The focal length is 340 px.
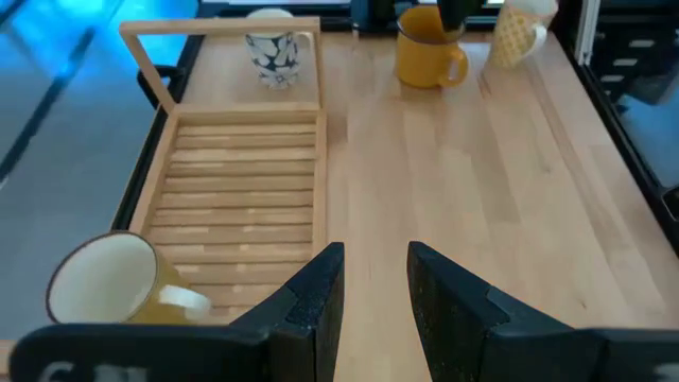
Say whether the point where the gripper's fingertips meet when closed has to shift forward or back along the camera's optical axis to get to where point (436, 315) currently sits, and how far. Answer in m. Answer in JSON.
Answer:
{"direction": "back", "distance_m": 0.029}

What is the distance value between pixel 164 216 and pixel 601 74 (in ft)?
3.09

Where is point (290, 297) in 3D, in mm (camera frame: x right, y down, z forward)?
(-10, 20, 68)

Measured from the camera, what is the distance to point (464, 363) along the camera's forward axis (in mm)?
67

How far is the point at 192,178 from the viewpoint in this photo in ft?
1.68

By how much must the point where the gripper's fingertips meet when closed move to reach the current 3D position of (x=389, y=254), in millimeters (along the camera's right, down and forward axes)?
(51, 58, 339)

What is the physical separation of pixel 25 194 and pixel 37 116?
0.55 m

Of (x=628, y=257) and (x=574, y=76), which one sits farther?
(x=574, y=76)

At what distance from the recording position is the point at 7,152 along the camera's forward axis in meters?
1.73

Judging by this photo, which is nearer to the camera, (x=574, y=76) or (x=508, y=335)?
(x=508, y=335)

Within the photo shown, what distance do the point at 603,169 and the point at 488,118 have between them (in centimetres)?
18.6

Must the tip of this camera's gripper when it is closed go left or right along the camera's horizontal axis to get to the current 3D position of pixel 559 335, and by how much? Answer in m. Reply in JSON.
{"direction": "right", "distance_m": 0.017}

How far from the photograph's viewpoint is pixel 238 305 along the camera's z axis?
0.41 metres

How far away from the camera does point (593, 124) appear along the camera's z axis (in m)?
0.57

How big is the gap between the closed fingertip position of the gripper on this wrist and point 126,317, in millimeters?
277

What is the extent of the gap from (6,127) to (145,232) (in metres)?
2.08

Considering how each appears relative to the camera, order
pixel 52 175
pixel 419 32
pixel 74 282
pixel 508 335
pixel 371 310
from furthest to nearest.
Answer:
pixel 52 175 > pixel 419 32 > pixel 371 310 > pixel 74 282 > pixel 508 335

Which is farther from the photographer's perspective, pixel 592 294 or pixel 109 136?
pixel 109 136

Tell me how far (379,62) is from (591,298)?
0.51 meters

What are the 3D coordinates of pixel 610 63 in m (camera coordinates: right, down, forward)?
(0.593, -0.292, 0.752)

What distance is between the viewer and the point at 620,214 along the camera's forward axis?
47.6 cm

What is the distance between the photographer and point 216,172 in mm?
514

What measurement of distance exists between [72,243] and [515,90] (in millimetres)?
1727

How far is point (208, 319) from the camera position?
401 mm

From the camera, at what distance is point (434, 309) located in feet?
0.27

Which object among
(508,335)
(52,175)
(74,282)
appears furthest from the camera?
(52,175)

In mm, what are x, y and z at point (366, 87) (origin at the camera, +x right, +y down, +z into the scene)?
(43, -194, 619)
